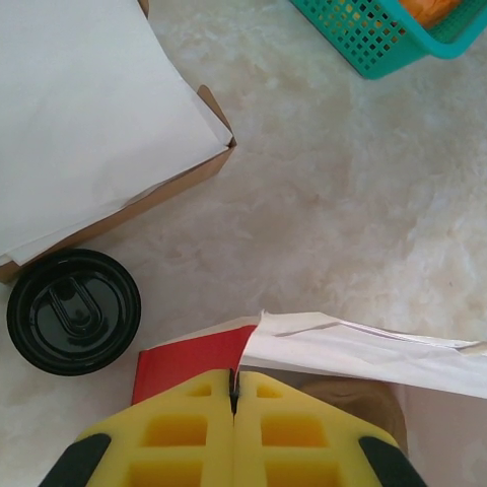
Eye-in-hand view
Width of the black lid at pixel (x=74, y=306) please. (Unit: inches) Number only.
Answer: 3.5
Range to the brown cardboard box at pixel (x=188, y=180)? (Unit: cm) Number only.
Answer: 33.1
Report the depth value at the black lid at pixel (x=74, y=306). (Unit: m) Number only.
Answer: 0.293
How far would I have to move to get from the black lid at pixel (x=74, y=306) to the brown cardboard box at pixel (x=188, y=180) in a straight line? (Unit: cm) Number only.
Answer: 13.3
